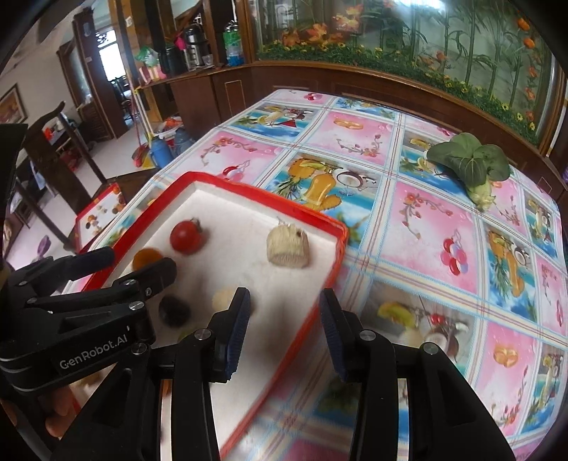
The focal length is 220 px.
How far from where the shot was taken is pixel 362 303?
0.165 metres

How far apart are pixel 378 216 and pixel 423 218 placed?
2.26 inches

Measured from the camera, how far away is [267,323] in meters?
0.159

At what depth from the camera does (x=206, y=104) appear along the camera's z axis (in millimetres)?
1144

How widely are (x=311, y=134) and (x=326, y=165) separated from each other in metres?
0.087

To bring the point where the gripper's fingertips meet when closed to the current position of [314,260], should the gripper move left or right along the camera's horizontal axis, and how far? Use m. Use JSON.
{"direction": "right", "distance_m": 0.027}

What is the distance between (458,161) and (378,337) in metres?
0.292

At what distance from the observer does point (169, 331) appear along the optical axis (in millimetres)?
155

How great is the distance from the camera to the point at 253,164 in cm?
28.2

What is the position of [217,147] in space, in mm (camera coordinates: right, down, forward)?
(-100, -137, 305)

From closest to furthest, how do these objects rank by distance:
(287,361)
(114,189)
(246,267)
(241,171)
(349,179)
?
(287,361) → (246,267) → (349,179) → (241,171) → (114,189)

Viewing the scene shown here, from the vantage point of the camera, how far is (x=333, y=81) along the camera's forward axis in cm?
87.8

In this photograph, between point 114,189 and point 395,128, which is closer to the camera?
point 395,128

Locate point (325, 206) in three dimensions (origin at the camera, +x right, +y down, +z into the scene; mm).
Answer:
(46, -32, 228)

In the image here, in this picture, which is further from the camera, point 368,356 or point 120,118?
point 120,118

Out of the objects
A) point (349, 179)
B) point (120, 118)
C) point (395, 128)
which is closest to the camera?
point (349, 179)

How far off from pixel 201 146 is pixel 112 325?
308 millimetres

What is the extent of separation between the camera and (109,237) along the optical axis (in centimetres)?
21.2

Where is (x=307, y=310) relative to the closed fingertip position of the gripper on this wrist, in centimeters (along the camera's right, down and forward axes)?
(1.9, 2.1, 3.4)

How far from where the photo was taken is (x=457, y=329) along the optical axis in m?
0.135

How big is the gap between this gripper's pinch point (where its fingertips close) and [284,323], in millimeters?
42

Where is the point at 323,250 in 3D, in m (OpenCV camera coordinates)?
(0.038, 0.013, 0.194)

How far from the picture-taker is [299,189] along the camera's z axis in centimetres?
24.7

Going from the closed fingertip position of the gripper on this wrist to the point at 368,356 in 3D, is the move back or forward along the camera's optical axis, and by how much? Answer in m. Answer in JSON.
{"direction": "back", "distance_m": 0.064}

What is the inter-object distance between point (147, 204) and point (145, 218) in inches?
1.87

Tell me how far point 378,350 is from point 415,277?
0.453 feet

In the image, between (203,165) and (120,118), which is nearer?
(203,165)
